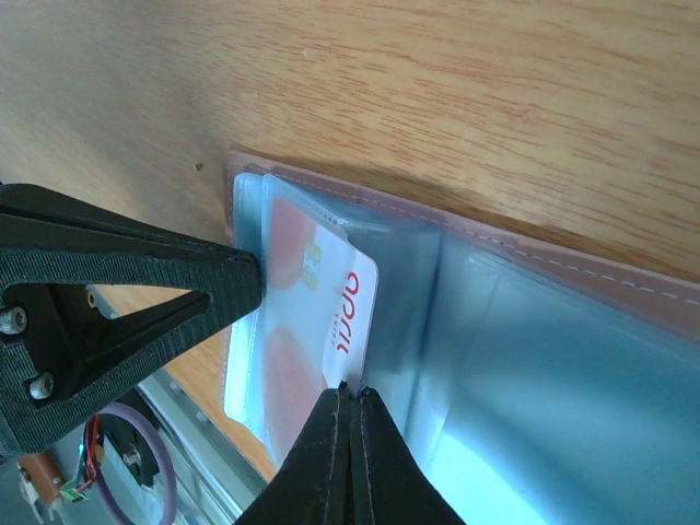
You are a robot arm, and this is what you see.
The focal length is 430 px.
Query: Out of the spot at (211, 280) and the spot at (570, 175), which is closer in?
1. the spot at (211, 280)
2. the spot at (570, 175)
Result: 2.
Query: Need depth of the spot at (378, 54) from the camera.
1. 98 millimeters
2. 150 millimeters
Result: 1.
Query: The spot at (458, 406) — depth?
1. 103 millimeters
2. 153 millimeters
Result: 1.
Query: What depth does the camera see the spot at (146, 457) at?
1. 401 millimeters
2. 179 millimeters
3. 268 millimeters
4. 601 millimeters
Result: 3.
